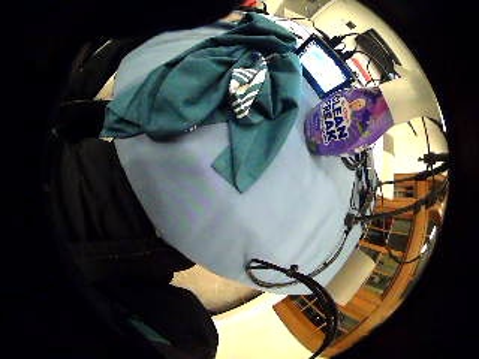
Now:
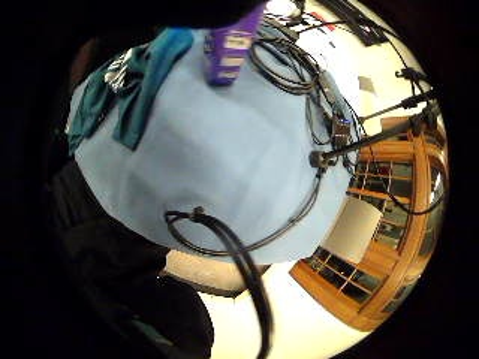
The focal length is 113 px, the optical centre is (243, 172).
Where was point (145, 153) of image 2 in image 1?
[252, 200]
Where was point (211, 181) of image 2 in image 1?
[295, 233]
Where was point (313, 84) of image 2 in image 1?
[362, 162]
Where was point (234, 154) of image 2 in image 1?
[313, 214]
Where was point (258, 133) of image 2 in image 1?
[328, 200]
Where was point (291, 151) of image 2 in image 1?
[339, 214]
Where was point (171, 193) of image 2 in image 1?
[263, 240]
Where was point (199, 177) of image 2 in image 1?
[289, 229]
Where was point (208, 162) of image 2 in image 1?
[298, 218]
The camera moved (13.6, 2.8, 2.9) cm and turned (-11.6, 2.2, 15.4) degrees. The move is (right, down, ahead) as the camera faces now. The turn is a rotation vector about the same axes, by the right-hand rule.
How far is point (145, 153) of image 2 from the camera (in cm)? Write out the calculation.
In image 1: (252, 200)
Lens distortion: too large to triangulate
Depth ≈ 11.5 cm
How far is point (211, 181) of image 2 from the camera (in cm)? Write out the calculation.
In image 1: (295, 233)
Lens distortion: too large to triangulate
Depth ≈ 14.4 cm
